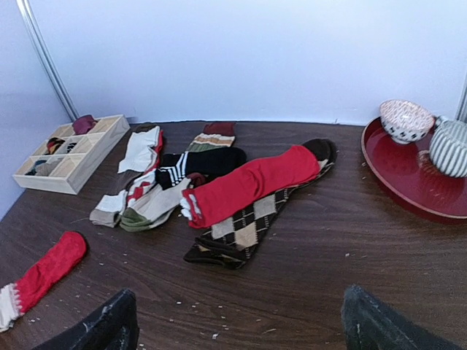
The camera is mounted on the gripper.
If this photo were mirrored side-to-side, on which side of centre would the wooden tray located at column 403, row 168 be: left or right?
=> left
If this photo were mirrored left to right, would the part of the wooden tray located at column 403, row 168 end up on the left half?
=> yes
